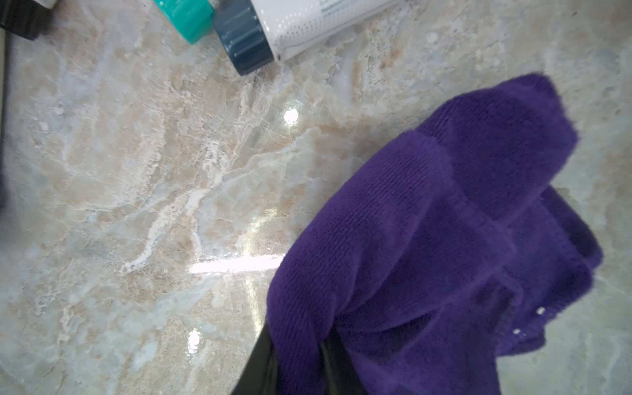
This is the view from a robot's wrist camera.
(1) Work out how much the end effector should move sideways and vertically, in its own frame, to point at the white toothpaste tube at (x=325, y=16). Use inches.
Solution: In the end effector's frame, pointing the fingers straight at the white toothpaste tube at (x=325, y=16) calls for a shift of 0.3 inches to the right and 4.4 inches up.
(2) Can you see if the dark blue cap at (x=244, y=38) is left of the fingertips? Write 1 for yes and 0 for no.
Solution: 1
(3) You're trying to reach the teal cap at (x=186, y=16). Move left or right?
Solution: To bring the tool in line with the teal cap at (x=186, y=16), nudge it left.
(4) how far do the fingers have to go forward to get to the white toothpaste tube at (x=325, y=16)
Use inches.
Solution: Along the gripper's pointing direction, the white toothpaste tube at (x=325, y=16) lies ahead of the fingertips by 2.5 inches.
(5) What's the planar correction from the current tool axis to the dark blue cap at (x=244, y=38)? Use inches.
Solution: Aligning the claw with the dark blue cap at (x=244, y=38) in the gripper's frame takes 1.1 inches to the left and 4.1 inches up.
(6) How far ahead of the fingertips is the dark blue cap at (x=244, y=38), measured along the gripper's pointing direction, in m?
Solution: The fingertips would draw even with the dark blue cap at (x=244, y=38) after a forward move of 0.054 metres.
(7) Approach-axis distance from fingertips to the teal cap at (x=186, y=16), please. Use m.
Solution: The forward distance from the fingertips along the gripper's axis to the teal cap at (x=186, y=16) is 0.061 metres.
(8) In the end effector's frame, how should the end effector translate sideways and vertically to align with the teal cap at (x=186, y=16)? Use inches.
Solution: In the tool frame, pointing the fingers straight at the teal cap at (x=186, y=16) calls for a shift of 2.2 inches to the left and 4.4 inches up.
